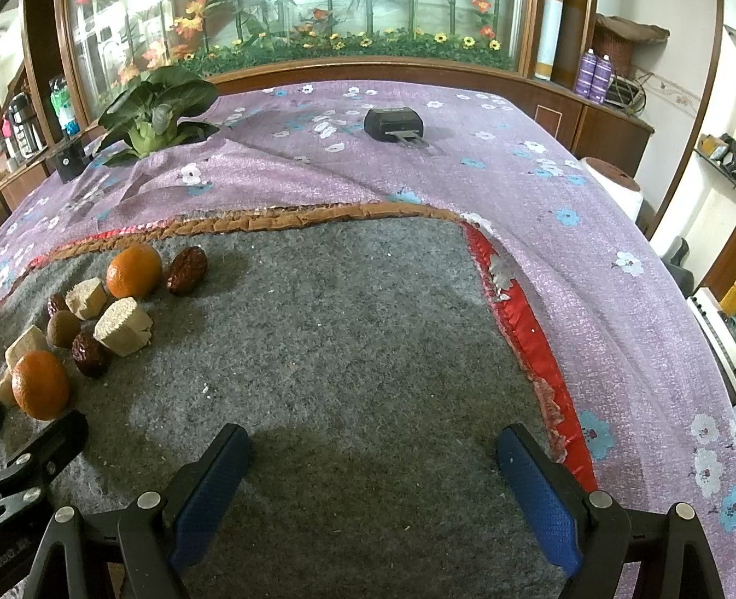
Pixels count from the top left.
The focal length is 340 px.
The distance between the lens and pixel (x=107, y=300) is 15.9 cm.
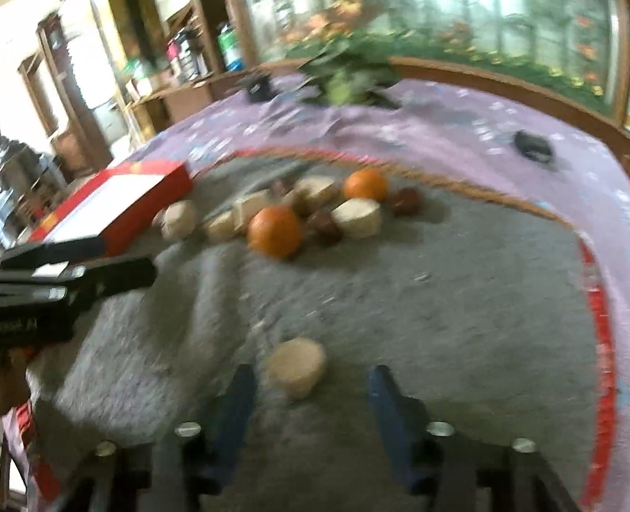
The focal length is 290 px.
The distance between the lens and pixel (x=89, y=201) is 36.6 cm.
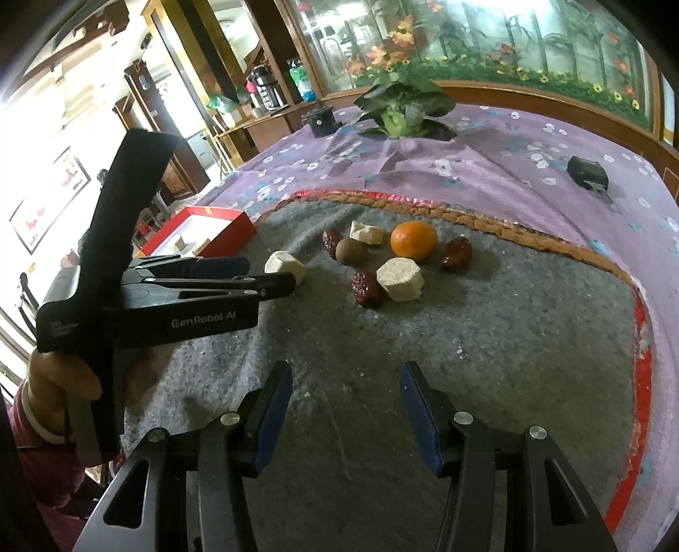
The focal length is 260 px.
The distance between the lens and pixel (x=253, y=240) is 28.0 cm.
